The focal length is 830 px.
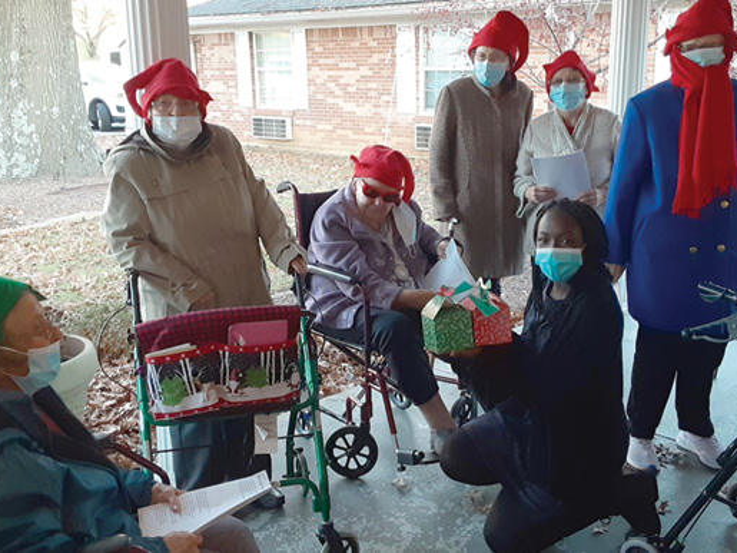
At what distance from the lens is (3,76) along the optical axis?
273 inches

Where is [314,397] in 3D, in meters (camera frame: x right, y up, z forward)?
(-0.17, -0.38, 2.59)

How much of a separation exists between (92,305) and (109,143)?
413 centimetres

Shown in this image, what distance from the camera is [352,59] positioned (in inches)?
417

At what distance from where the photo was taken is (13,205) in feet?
23.1

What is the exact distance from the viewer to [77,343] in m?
3.35

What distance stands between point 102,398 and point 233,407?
2.03 metres

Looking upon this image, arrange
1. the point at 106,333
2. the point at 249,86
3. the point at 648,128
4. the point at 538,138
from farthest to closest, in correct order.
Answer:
the point at 249,86 > the point at 106,333 > the point at 538,138 > the point at 648,128

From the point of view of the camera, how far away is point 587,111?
367 cm

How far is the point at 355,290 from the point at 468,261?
0.88 meters

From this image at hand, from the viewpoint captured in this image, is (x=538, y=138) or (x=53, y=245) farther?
(x=53, y=245)

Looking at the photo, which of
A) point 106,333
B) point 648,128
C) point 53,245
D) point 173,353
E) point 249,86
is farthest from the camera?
point 249,86

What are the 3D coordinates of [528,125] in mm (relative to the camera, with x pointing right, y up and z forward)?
(726, 683, 3723)

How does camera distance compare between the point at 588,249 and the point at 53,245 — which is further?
the point at 53,245

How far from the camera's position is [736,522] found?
2.87 meters

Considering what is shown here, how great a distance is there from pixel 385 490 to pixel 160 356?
1.18 meters

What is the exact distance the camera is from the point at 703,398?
10.5ft

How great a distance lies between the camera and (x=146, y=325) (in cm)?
247

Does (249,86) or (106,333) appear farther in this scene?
(249,86)

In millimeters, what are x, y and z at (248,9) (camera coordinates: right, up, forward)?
(-1648, 3668, 11432)

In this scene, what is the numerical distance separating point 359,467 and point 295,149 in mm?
8501

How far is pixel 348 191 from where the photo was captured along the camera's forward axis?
3.25m

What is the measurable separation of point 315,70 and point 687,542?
9096 mm
